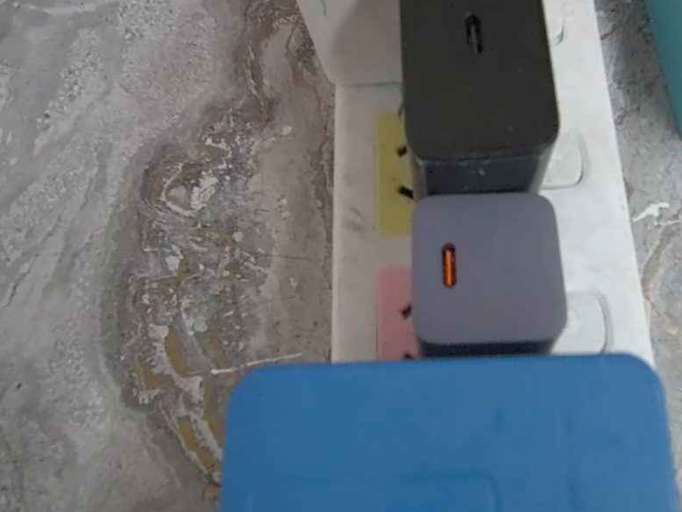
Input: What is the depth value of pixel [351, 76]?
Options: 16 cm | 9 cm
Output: 16 cm
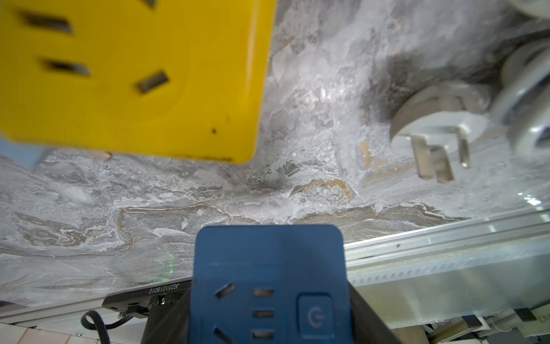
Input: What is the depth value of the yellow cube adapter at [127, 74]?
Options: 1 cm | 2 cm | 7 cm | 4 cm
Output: 4 cm
